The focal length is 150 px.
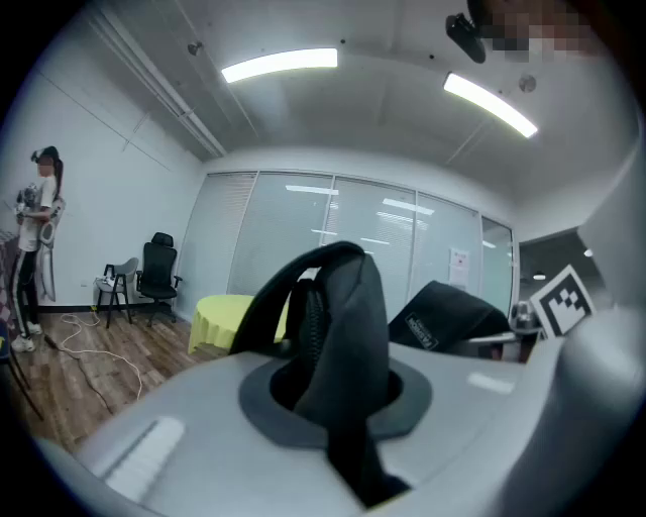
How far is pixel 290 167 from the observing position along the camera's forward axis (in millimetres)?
1968

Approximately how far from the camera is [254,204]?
192.8 cm

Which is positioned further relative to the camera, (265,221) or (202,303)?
(265,221)

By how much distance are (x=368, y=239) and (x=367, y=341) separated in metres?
1.786

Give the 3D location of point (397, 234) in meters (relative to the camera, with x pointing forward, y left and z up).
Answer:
(1.749, -0.890, 0.289)

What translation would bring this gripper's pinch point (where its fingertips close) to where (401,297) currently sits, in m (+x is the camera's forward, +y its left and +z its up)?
(1.532, -0.889, -0.404)

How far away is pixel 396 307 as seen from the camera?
1.629 m

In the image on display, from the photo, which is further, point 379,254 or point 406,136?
point 406,136

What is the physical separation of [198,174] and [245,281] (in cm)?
221.7

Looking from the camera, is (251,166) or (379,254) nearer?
(379,254)

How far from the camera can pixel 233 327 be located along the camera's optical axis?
722mm

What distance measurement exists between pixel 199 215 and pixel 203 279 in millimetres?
1034

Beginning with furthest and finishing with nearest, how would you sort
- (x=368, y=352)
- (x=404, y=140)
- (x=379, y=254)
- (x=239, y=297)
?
(x=404, y=140) → (x=379, y=254) → (x=239, y=297) → (x=368, y=352)

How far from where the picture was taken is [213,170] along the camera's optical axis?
2096 mm

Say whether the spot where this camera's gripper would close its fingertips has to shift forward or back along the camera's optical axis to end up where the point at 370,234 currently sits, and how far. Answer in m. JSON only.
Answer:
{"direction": "forward", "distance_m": 1.658}

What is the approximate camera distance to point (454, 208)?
5.708 ft

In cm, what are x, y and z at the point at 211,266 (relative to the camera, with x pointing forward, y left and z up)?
(184.5, 157.9, -10.9)

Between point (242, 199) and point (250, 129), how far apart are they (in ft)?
5.181

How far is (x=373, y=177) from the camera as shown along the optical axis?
1.861 meters

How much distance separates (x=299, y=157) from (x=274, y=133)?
2.661ft

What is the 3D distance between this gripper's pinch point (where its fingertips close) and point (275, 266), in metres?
1.777

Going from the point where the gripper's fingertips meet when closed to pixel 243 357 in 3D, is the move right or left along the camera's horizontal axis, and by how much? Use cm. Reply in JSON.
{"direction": "left", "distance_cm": 5.3}

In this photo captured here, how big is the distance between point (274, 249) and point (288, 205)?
1.995 feet

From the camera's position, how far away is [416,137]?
75.29 inches

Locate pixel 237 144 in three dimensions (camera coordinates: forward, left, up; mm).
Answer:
(2135, 1552, 2034)

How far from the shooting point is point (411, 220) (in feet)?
5.788

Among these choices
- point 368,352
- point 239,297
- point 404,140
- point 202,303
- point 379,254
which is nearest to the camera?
point 368,352
